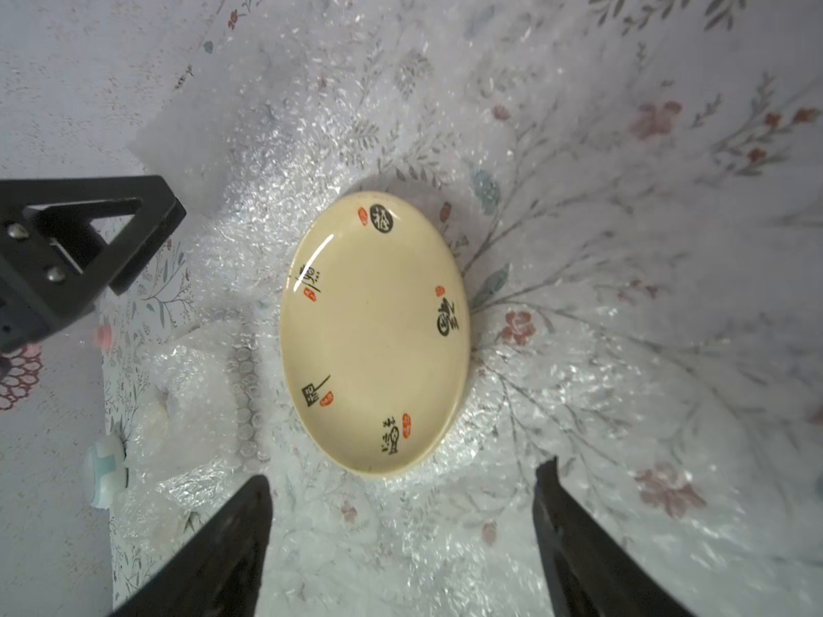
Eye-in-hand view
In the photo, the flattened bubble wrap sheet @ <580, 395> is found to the right of the gripper.
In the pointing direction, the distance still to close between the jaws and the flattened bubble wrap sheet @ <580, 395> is 0.05m.
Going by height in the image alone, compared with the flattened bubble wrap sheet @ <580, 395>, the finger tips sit lower.
